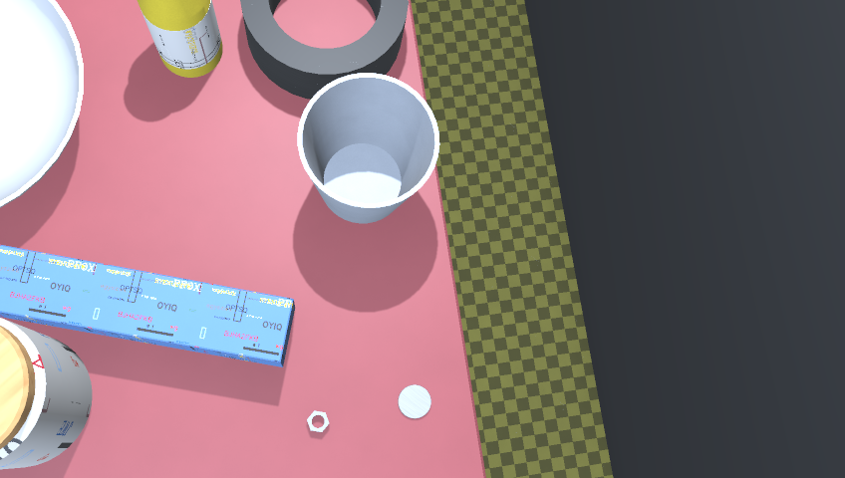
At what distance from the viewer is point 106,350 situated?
0.589 meters

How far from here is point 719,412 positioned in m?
0.951

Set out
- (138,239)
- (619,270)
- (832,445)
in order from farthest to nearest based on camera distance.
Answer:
(619,270), (832,445), (138,239)

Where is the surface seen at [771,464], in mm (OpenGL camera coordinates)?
(330, -213, -854)

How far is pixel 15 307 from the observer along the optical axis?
0.549m

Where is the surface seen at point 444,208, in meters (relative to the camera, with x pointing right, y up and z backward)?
(0.035, 0.047, -1.390)

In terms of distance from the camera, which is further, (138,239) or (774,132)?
(774,132)

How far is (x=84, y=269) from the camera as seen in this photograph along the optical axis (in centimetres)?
55.9

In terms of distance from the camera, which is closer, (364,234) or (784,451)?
(364,234)

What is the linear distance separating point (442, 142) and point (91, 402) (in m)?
0.910

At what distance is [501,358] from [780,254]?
612 mm

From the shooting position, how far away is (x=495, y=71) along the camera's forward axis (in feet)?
4.757

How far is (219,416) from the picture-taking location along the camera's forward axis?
1.928ft

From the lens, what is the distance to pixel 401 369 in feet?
1.992

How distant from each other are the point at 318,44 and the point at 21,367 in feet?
1.016

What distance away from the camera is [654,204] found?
105.6 centimetres

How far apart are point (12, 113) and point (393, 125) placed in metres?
0.259

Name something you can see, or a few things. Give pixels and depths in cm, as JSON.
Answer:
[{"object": "cup", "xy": [368, 144], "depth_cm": 63.5}]
